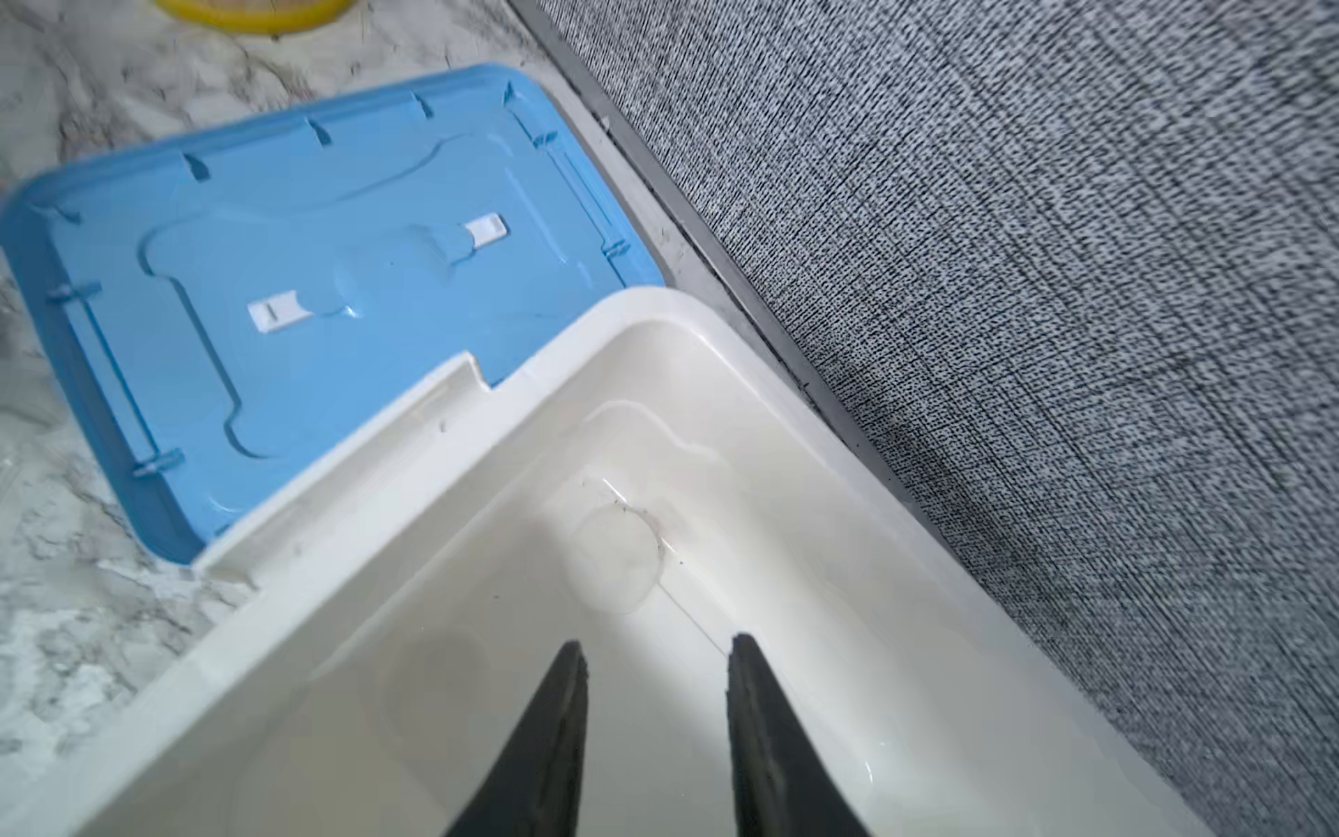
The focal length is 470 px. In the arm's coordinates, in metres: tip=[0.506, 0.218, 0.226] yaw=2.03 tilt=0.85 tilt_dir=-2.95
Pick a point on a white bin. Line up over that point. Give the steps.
White bin: at (732, 559)
Going straight down, the gripper lands at: (542, 610)
Error right in the image ~ 0.101 m
Error up in the image ~ 0.025 m
Image right, in the arm's axes = (cos(yaw), sin(yaw)) = (cos(2.03), sin(2.03)) = (-0.443, 0.896)
Image up, in the arm's axes = (-sin(yaw), cos(yaw)) = (-0.896, -0.443)
Move = error right * image right + error up * image up = 0.101 * (-0.443, 0.896) + 0.025 * (-0.896, -0.443) = (-0.067, 0.079) m
New position = tip + move = (0.506, 0.218) + (-0.067, 0.079) = (0.439, 0.297) m
Distance to move = sqrt((-0.067)**2 + 0.079**2) = 0.104 m
Lined up already (within 0.02 m)? 0.104 >= 0.02, so no
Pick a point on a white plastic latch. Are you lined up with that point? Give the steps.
White plastic latch: at (485, 228)
Going straight down, the gripper lands at: (542, 610)
Error right in the image ~ -0.058 m
Error up in the image ~ 0.243 m
Image right, in the arm's axes = (cos(yaw), sin(yaw)) = (cos(2.03), sin(2.03)) = (-0.443, 0.896)
Image up, in the arm's axes = (-sin(yaw), cos(yaw)) = (-0.896, -0.443)
Move = error right * image right + error up * image up = -0.058 * (-0.443, 0.896) + 0.243 * (-0.896, -0.443) = (-0.192, -0.160) m
New position = tip + move = (0.506, 0.218) + (-0.192, -0.160) = (0.314, 0.058) m
Distance to move = sqrt((-0.192)**2 + (-0.160)**2) = 0.250 m
Lined up (within 0.02 m)? 0.250 >= 0.02, so no
